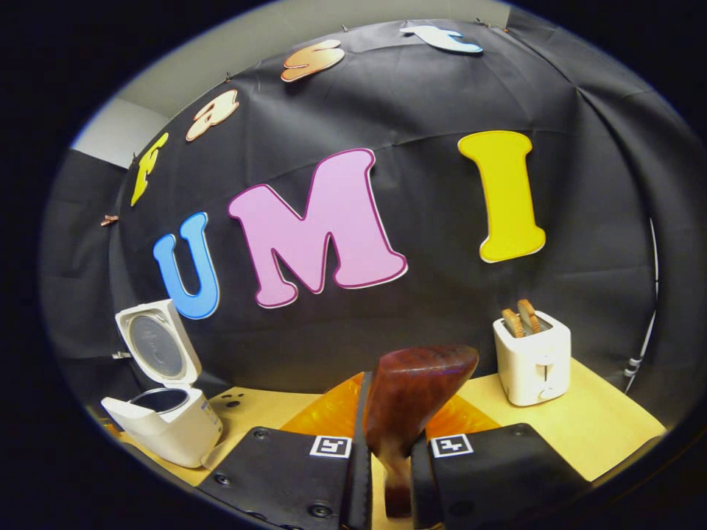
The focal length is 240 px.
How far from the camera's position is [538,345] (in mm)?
276

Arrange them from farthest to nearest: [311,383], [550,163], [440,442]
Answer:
[311,383], [550,163], [440,442]

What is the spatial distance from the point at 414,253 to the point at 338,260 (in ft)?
0.505

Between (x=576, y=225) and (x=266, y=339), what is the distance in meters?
0.825

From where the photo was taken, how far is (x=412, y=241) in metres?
0.444

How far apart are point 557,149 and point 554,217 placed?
0.612ft

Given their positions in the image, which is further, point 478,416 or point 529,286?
point 529,286

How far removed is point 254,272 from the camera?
523 mm

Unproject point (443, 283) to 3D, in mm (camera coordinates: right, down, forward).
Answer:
(185, 42, 453)

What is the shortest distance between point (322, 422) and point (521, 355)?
0.370 metres

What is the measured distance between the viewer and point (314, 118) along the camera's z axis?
458 millimetres

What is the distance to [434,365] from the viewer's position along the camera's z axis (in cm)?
5.8

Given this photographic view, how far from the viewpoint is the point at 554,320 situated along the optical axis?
1.064 ft

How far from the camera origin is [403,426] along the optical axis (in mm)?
62

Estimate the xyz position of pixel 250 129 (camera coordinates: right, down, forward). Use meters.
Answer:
(-0.299, -0.417, 0.496)

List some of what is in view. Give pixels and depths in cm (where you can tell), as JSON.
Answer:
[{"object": "rice cooker", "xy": [169, 419]}, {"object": "toaster", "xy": [533, 361], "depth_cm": 27.2}, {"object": "wooden spoon", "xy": [409, 401], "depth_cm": 5.8}]

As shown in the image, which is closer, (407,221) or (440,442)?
(440,442)

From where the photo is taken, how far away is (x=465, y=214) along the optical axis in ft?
1.344
